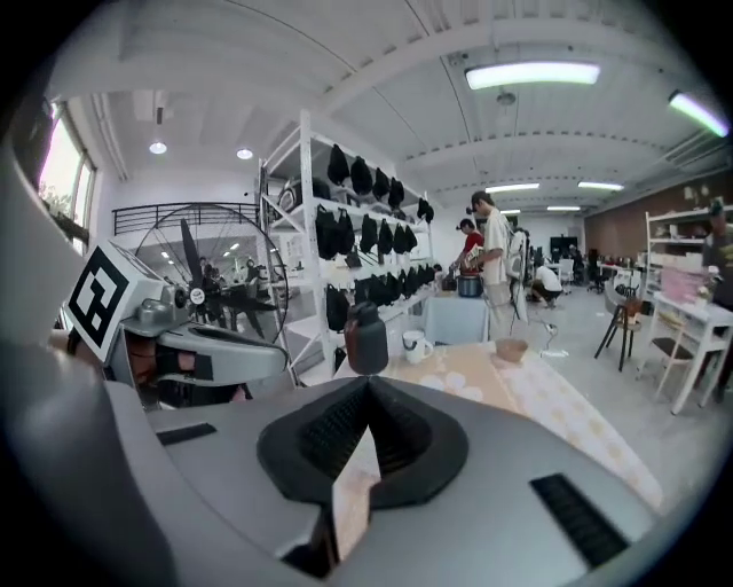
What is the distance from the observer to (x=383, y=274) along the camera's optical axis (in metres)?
1.312

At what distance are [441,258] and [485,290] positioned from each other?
3687 millimetres

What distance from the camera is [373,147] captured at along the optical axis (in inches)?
77.68

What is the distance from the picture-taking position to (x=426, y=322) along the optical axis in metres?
1.799

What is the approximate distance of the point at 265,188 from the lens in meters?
1.072

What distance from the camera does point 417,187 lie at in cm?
330.9

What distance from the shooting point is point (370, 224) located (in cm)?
110.1

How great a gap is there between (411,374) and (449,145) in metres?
3.277

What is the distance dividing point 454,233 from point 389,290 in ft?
14.370

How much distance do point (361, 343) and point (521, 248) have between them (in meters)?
1.542

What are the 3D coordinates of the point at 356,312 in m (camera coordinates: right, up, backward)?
(-0.040, -0.060, -0.491)

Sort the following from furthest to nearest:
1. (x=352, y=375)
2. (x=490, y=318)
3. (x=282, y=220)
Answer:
(x=490, y=318) > (x=282, y=220) > (x=352, y=375)

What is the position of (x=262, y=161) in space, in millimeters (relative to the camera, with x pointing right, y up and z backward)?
(-829, 1002, -1016)

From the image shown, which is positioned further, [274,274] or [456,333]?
[456,333]

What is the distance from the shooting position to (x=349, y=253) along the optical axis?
105.1 centimetres

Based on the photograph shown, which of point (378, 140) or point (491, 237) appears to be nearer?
point (491, 237)

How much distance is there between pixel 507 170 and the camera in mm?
2545

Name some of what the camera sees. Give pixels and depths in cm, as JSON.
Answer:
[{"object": "fan", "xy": [211, 275], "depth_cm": 59.7}]
